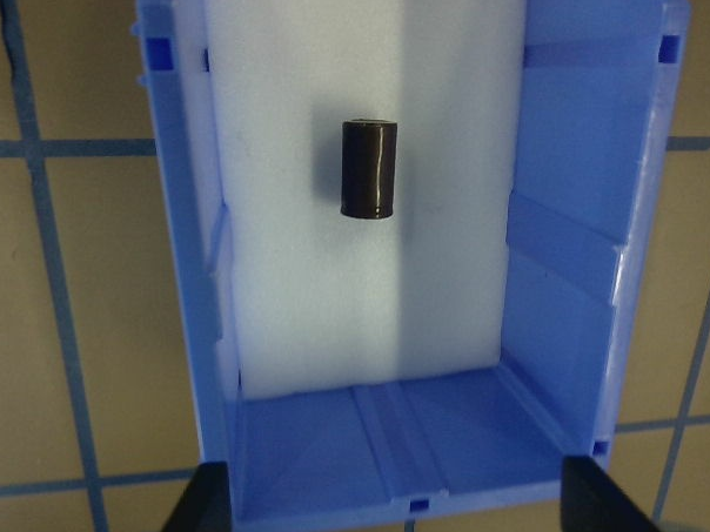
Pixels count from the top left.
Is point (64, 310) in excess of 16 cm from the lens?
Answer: yes
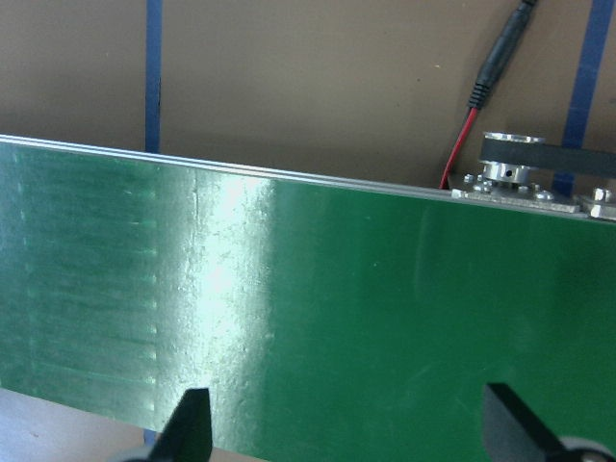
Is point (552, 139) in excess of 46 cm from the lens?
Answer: no
